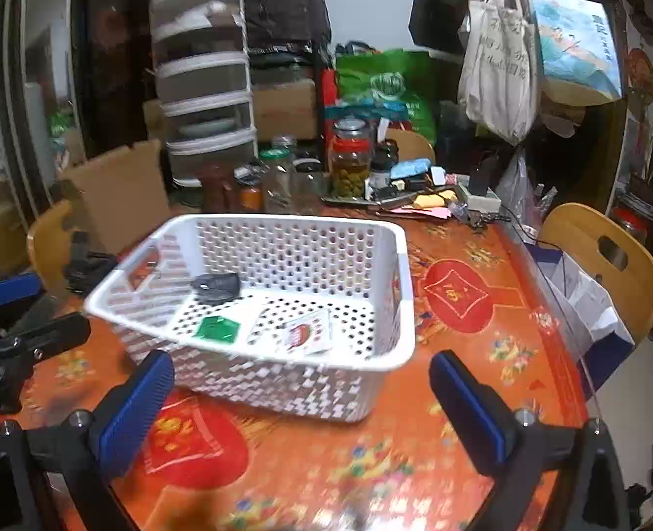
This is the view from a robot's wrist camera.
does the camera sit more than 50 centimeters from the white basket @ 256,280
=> no
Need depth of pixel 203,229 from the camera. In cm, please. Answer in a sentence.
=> The camera is 39.6 centimeters from pixel 203,229.
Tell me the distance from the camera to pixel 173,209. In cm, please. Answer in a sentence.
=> That's 69.3 centimeters.
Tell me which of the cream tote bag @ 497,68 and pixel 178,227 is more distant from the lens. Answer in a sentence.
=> The cream tote bag @ 497,68 is more distant.
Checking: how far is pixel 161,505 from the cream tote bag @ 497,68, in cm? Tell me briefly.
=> Roughly 105.0 centimeters.
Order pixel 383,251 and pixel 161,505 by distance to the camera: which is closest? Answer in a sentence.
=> Pixel 161,505 is the nearer one.
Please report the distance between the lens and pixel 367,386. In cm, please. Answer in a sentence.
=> It's roughly 21.4 centimeters from the lens.
